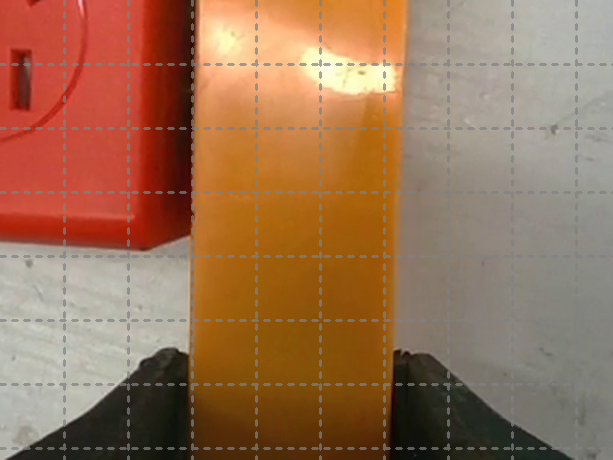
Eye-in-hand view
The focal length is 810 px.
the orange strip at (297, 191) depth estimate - 116 mm.
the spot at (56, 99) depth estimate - 111 mm.
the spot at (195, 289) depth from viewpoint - 119 mm.
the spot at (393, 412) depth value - 122 mm.
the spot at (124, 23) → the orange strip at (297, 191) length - 33 mm.
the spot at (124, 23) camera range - 110 mm.
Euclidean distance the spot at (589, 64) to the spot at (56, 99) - 104 mm.
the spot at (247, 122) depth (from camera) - 115 mm.
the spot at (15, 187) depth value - 113 mm.
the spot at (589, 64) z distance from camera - 160 mm.
